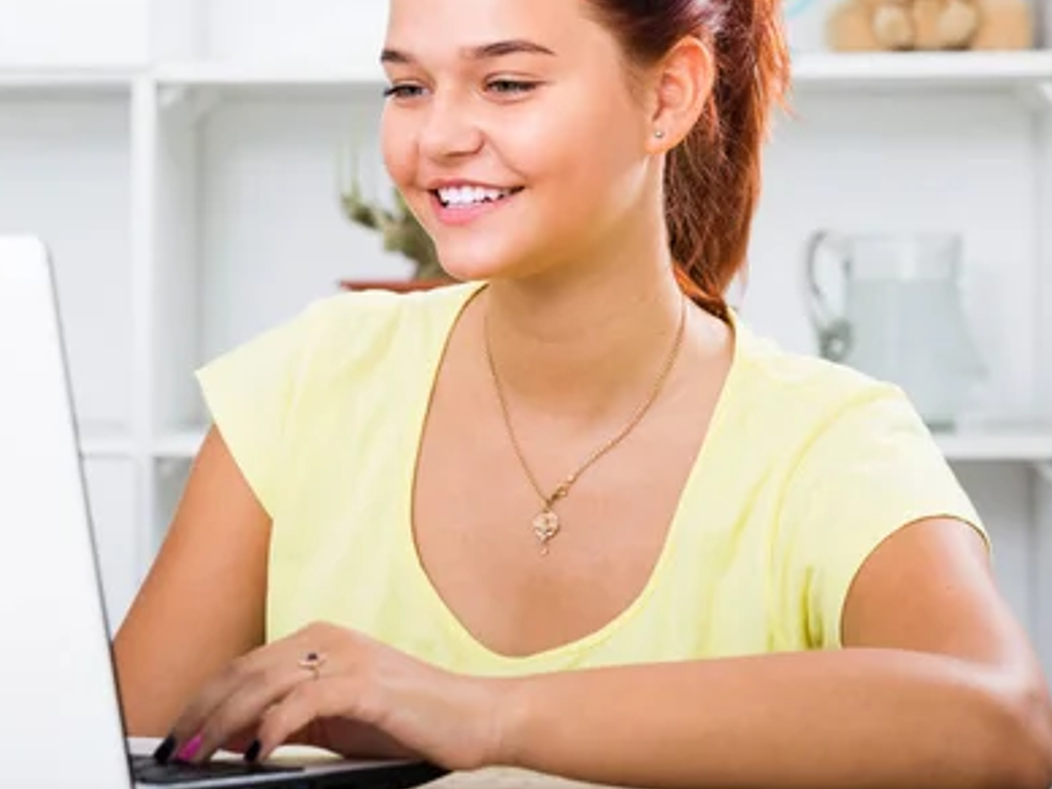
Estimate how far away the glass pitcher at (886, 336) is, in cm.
300.4
